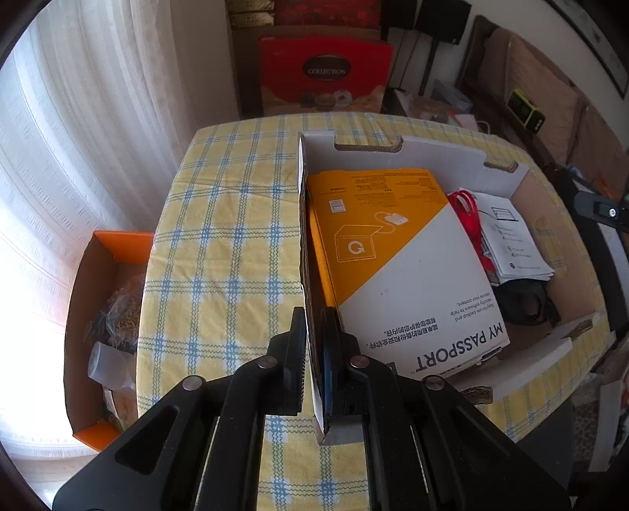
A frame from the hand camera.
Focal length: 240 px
In this photo, of the yellow-and-blue checked tablecloth located at (220, 244) and pixel (452, 223), the more distant one is the yellow-and-blue checked tablecloth located at (220, 244).
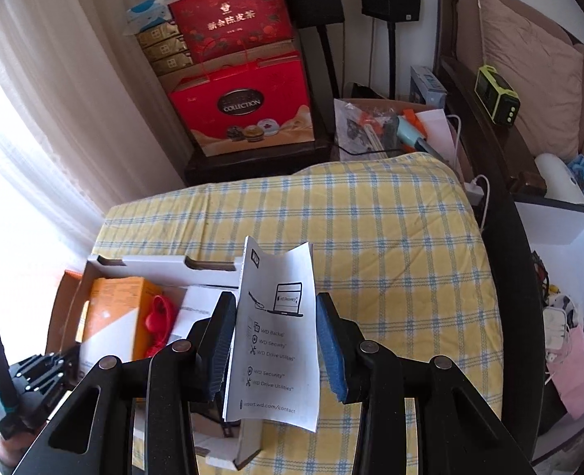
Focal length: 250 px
In this photo, of pixel (428, 96) and the folded white leaflet located at (277, 338), the more distant one is pixel (428, 96).
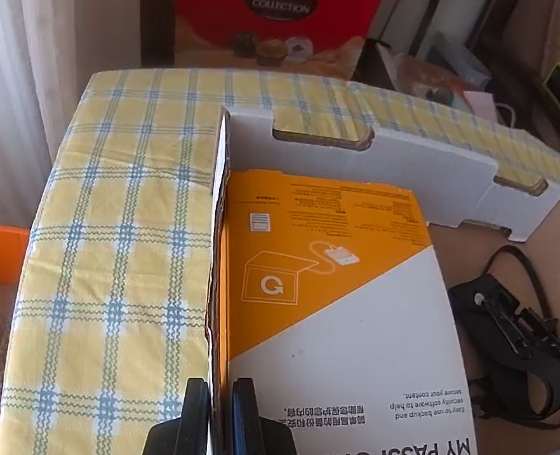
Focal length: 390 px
In this photo, of the open cardboard box located at (428, 169) and the strap located at (510, 340), the more distant one is the open cardboard box.
